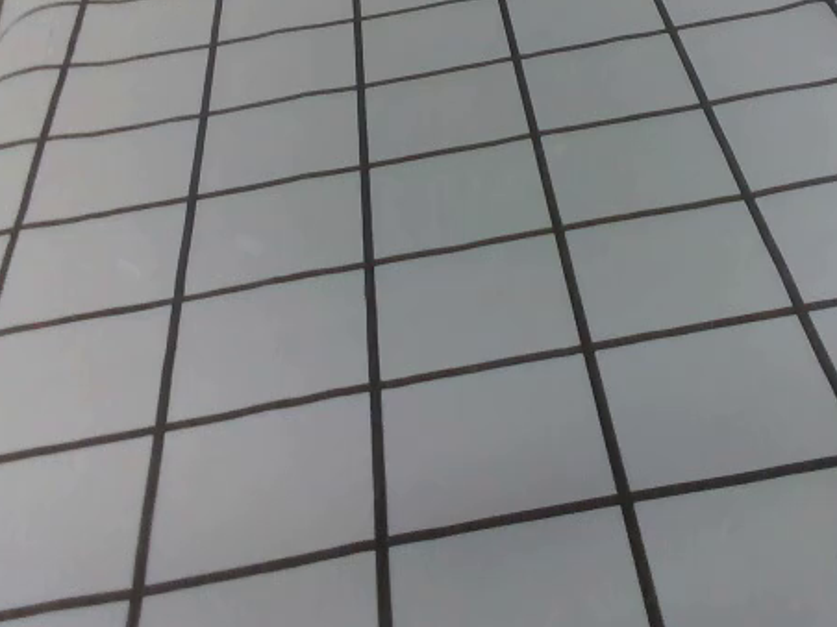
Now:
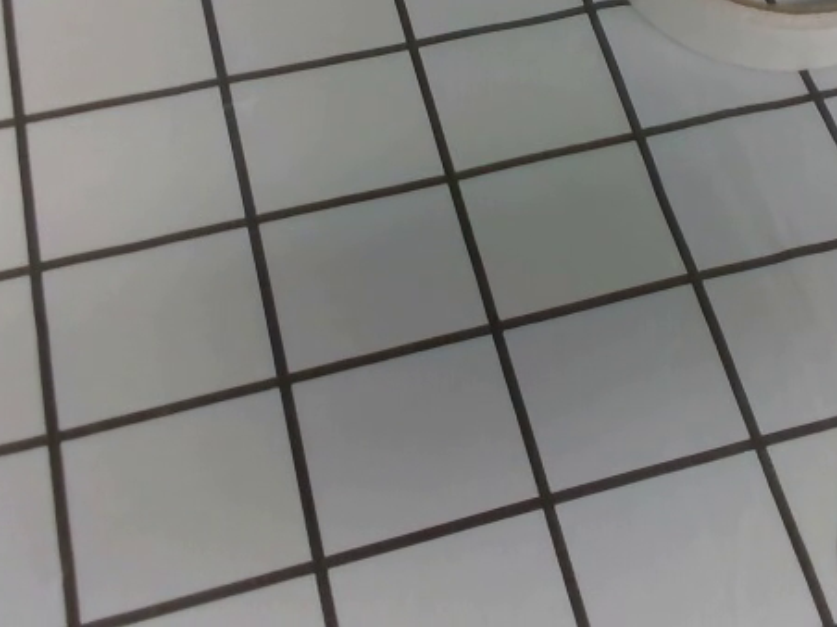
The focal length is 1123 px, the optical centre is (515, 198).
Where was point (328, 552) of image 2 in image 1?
[642, 485]
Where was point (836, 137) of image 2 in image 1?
out of view
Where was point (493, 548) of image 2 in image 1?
[816, 490]
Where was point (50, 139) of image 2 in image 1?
[393, 179]
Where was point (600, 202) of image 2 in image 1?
out of view
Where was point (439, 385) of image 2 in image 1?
[748, 353]
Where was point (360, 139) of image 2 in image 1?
[661, 170]
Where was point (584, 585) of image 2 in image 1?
out of view
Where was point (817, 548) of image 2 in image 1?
out of view
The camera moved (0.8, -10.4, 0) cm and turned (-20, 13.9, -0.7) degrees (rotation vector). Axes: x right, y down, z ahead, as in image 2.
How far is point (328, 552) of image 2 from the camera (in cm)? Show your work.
Match in image 1: (642, 485)
Lens distortion: small
Corrected for the turn = (642, 485) rotated by (20, -13.9, 0.7) degrees = (365, 85)
Disparity in y = 85 - 552 = -467 px
Pixels from centre = 85 - 198 = -113 px
Depth = (focal length × move down - pixels from centre × move ahead) / disparity = (1123 × (-10.4) - (-113) × 0) / (-467) = (-11679.2 - 0) / (-467) = -11679.2 / (-467) = 25.0 cm
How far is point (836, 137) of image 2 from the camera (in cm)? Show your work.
Match in image 1: out of view, so can't triangulate
Depth by eye ≈ 31.7 cm
